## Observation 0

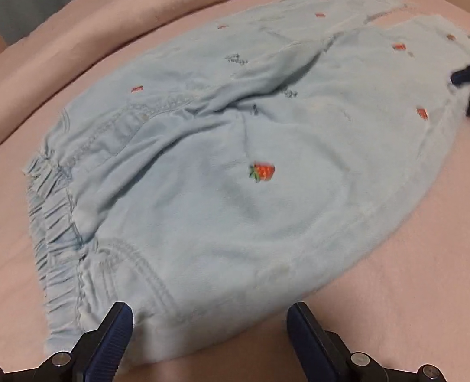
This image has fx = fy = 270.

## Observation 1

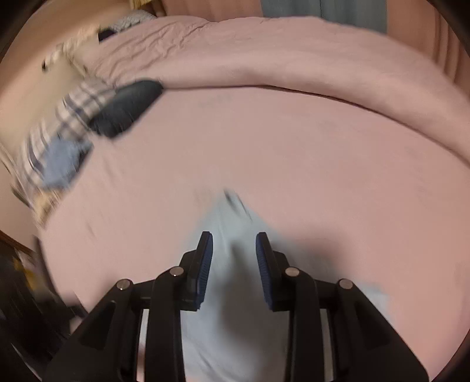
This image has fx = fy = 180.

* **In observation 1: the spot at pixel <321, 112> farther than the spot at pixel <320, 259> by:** 0.112 metres
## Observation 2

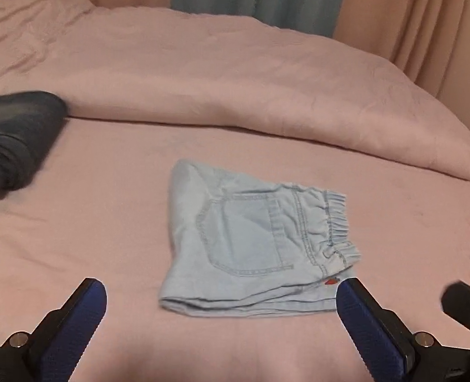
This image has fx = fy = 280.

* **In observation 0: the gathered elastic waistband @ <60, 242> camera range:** 0.169 metres
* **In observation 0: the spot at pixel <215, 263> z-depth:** 0.139 metres
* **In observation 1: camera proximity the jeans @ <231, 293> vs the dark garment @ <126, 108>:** The jeans
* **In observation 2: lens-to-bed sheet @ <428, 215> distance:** 0.454 metres
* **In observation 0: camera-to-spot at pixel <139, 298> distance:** 0.132 metres
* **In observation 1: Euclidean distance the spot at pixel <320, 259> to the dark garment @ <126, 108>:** 0.553 metres
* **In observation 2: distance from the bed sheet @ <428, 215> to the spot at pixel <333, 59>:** 0.612 metres
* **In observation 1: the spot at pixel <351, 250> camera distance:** 0.172 metres
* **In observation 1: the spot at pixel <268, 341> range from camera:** 0.138 metres
